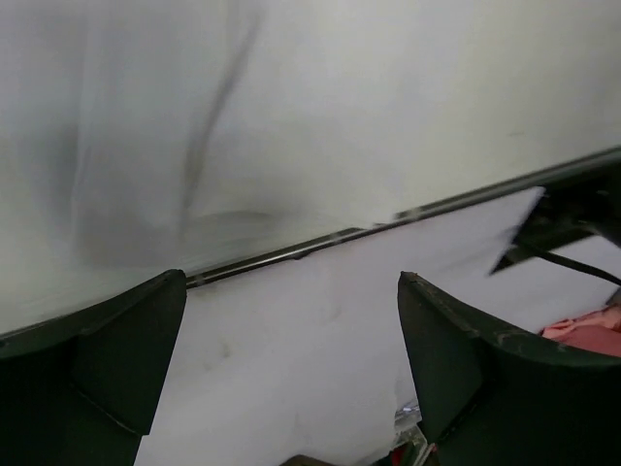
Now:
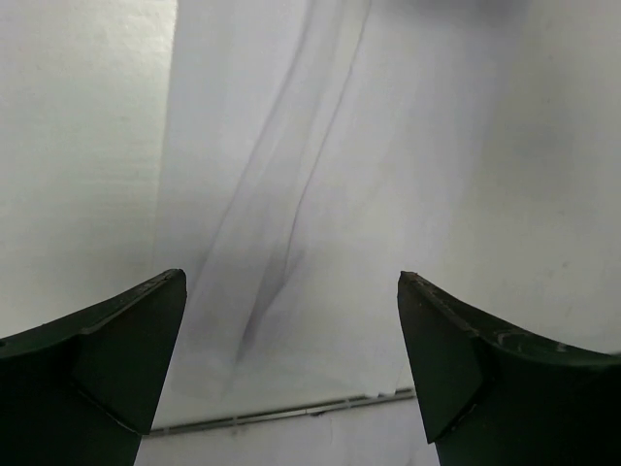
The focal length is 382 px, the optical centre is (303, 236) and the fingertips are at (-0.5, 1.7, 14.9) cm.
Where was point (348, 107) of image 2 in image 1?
out of view
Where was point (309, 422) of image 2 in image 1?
[290, 267]
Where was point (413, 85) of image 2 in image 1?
out of view
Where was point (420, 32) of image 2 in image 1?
out of view
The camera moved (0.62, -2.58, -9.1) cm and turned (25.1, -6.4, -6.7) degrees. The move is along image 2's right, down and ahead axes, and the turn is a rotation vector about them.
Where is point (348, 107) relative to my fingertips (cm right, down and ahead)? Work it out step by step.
Same point in image 1: out of view, so can't triangulate
Depth by eye ≈ 25.4 cm
Right of the camera = (x - centre x) · depth / focal length = (348 - 303) · 25.4 / 382 = 3.0 cm
Down from the camera = (y - centre y) · depth / focal length = (107 - 236) · 25.4 / 382 = -8.6 cm
From the fingertips = (right, down, depth) - fingertips = (3.0, -8.6, 25.4) - (-0.5, 1.7, 14.9) = (3.5, -10.3, 10.5) cm
Between the fingers? no
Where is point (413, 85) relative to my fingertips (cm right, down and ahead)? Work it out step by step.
Same point in image 1: out of view, so can't triangulate
Depth by eye ≈ 26.0 cm
Right of the camera = (x - centre x) · depth / focal length = (413 - 303) · 26.0 / 382 = 7.5 cm
Down from the camera = (y - centre y) · depth / focal length = (85 - 236) · 26.0 / 382 = -10.3 cm
From the fingertips = (right, down, depth) - fingertips = (7.5, -10.3, 26.0) - (-0.5, 1.7, 14.9) = (8.0, -12.0, 11.1) cm
Between the fingers? no
